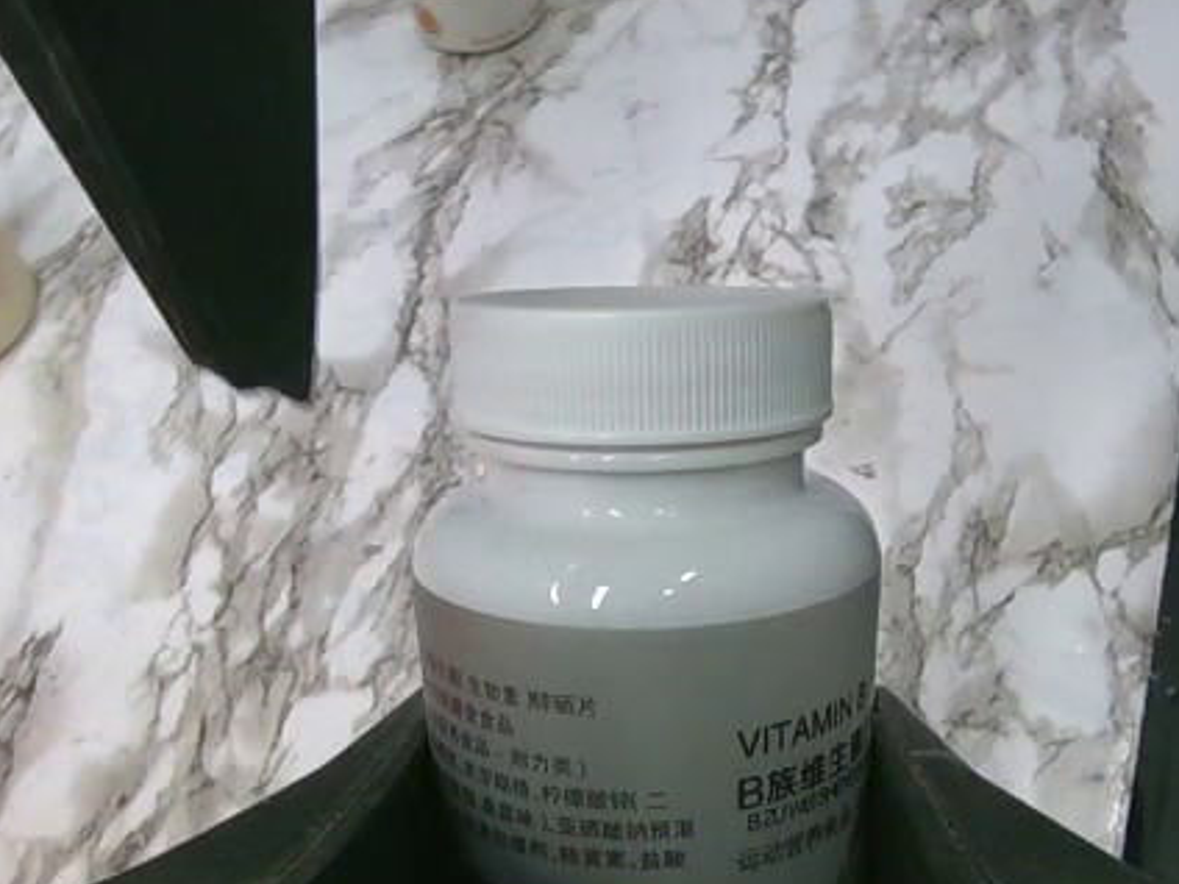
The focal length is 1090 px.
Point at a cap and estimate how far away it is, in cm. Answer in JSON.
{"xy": [657, 368], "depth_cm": 9.5}
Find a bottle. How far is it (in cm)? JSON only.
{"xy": [643, 593], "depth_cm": 9.7}
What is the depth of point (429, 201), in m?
0.48
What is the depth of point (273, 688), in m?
0.38
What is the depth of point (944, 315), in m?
0.43
